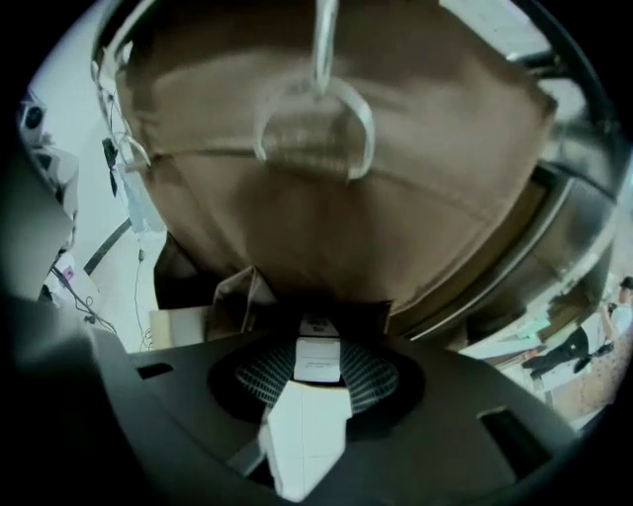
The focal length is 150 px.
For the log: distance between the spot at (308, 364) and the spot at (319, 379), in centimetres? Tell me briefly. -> The distance of the spot at (308, 364) from the spot at (319, 379) is about 1.8cm.
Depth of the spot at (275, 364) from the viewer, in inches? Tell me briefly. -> From where the picture was taken, the spot at (275, 364) is about 2.9in away.
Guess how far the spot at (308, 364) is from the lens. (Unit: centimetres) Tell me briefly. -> In this image, the depth of the spot at (308, 364) is roughly 9.4cm.
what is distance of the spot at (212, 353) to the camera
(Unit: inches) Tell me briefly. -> From where the picture was taken, the spot at (212, 353) is about 1.9in away.
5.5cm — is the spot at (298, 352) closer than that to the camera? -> No
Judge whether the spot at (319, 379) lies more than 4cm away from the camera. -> Yes
